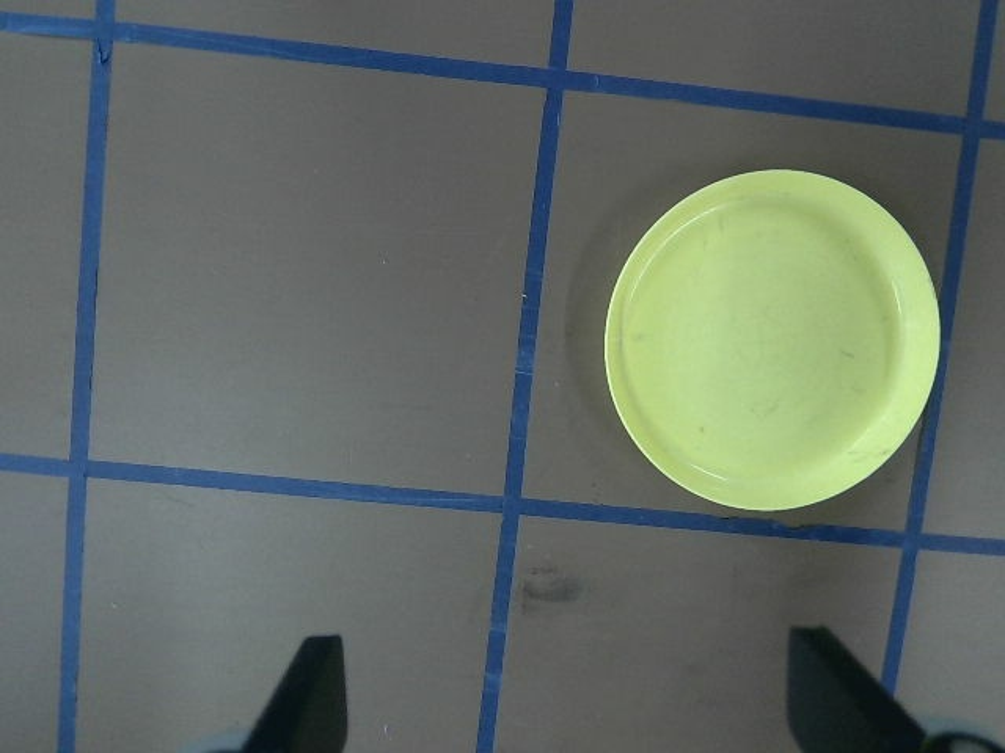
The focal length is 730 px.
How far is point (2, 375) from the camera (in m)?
0.397
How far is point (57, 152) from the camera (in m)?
0.386
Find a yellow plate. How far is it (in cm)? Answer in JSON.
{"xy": [773, 338], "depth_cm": 40.5}
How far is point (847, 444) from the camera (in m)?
0.409
